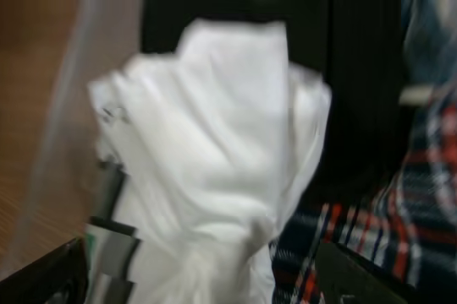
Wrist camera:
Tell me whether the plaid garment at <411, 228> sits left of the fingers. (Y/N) N
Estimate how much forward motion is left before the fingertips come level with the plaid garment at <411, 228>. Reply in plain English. Moving straight along its axis, the tool tip reaches the level of the plaid garment at <411, 228> after 4 cm.
